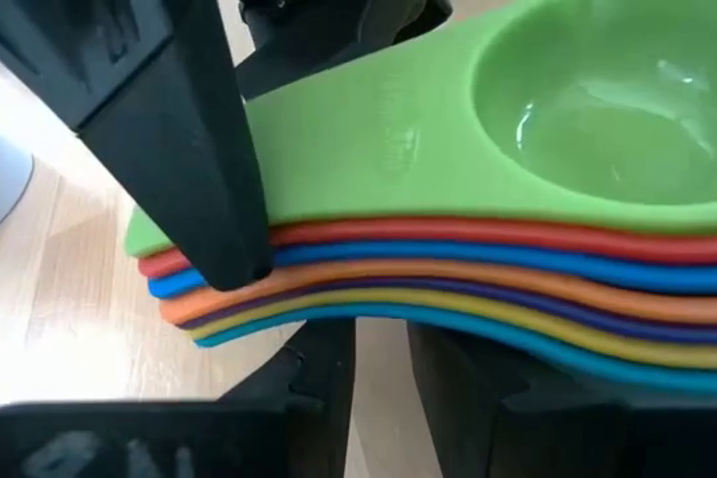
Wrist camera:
- what in-plane offset gets the end effector aligned with the nested plastic measuring cups at pixel (482, 252) in the wrist cam view
Reply in plain English.
- Translate 0.8 cm to the right and 3.3 cm up.
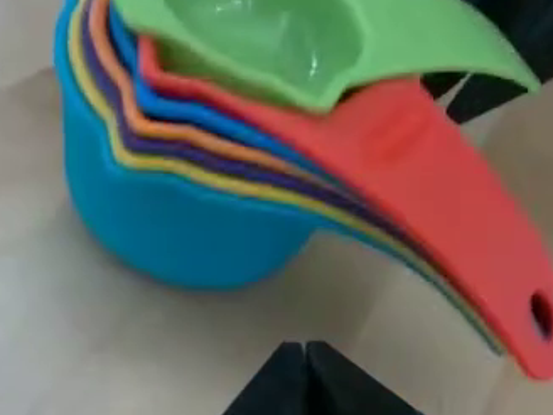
- what in-plane offset gets the end effector aligned with the blue cup at pixel (177, 211) in the wrist cam view
Reply in plain English.
- Translate 2.7 cm to the left and 2.3 cm up.
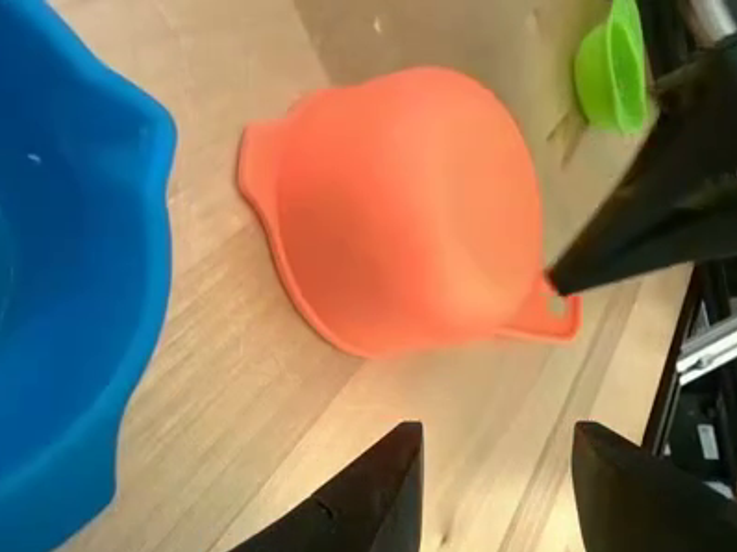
- what in-plane offset gets the end effector aligned with the green cup at pixel (612, 67) in the wrist cam view
Reply in plain English.
- Translate 6.8 cm to the right and 8.0 cm up.
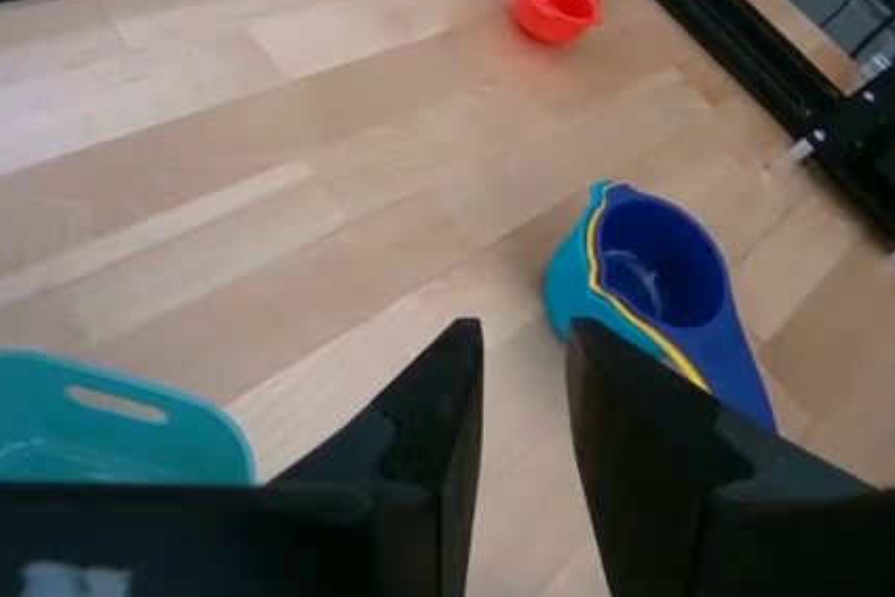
- what in-plane offset gets the end effector aligned with the teal basket at pixel (9, 458) in the wrist cam view
Reply in plain English.
- Translate 16.9 cm to the left and 10.4 cm down.
